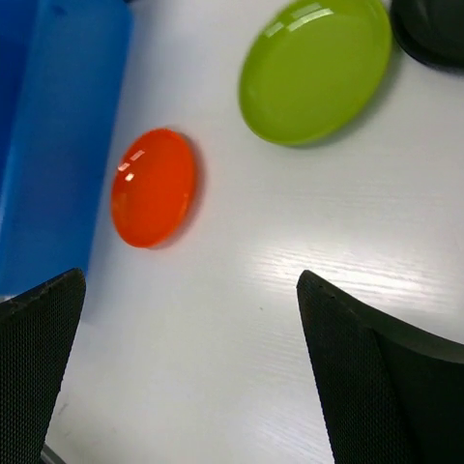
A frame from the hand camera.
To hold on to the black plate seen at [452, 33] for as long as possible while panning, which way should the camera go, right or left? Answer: right
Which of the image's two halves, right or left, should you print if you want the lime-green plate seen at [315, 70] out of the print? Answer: left
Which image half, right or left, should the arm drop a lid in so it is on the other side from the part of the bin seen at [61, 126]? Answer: right
